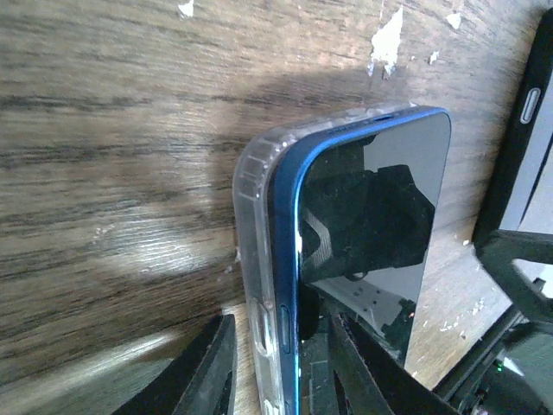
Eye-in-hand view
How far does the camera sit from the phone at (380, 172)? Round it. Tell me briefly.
The phone at (380, 172) has a depth from the camera of 0.09 meters.
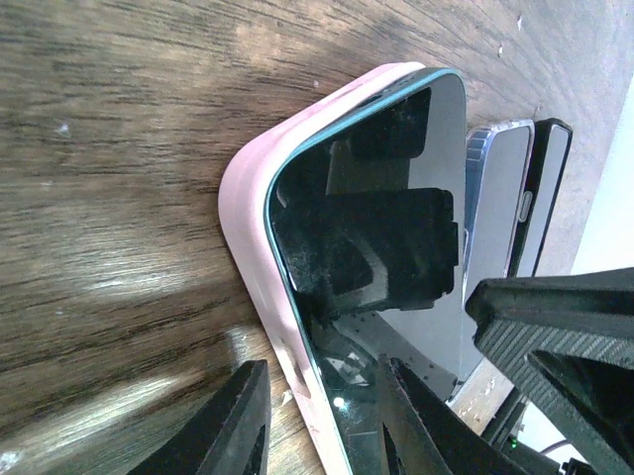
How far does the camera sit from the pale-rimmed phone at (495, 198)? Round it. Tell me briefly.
The pale-rimmed phone at (495, 198) has a depth from the camera of 0.19 meters.
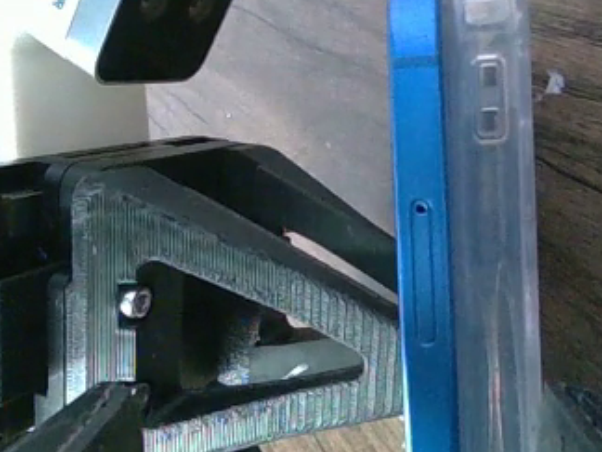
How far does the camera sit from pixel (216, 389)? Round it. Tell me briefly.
Pixel (216, 389) has a depth from the camera of 0.16 meters.
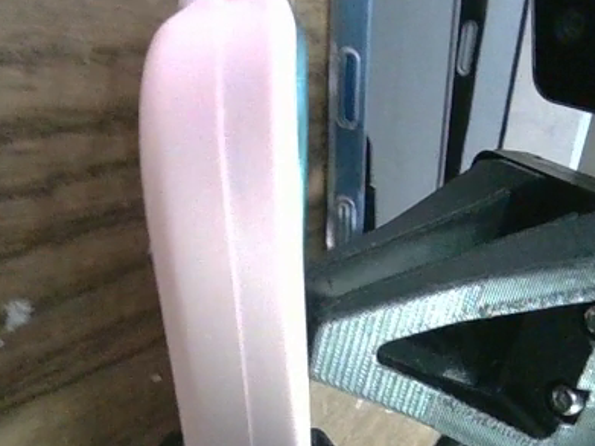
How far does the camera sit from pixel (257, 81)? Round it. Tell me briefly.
Pixel (257, 81) has a depth from the camera of 0.06 meters.
